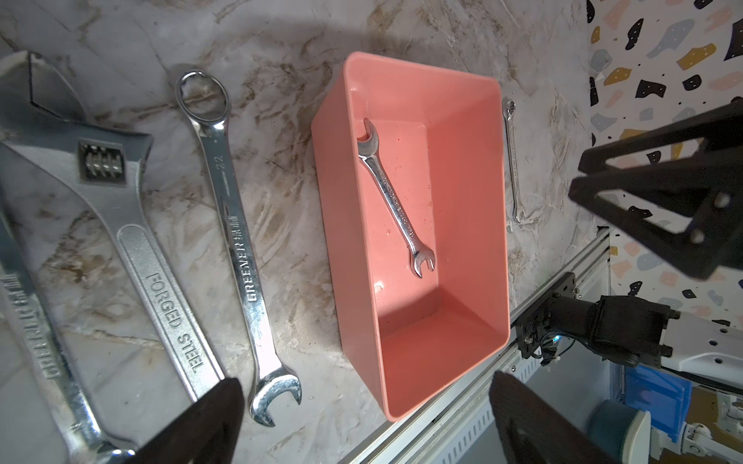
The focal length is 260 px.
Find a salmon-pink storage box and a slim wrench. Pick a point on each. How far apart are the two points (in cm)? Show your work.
Salmon-pink storage box: at (422, 329), depth ≈ 29.2 cm
Slim wrench: at (509, 105), depth ≈ 37.8 cm
Difference across the image ≈ 31.3 cm
Depth difference = 37.8 − 29.2 = 8.6 cm
Straight-line distance = √(difference across the image² + depth difference²) = √(31.3² + 8.6²) = 32.5 cm
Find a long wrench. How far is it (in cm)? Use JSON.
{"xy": [96, 158], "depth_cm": 14.9}
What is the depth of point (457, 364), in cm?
24.0
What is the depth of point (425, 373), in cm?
23.4
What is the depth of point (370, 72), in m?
0.164
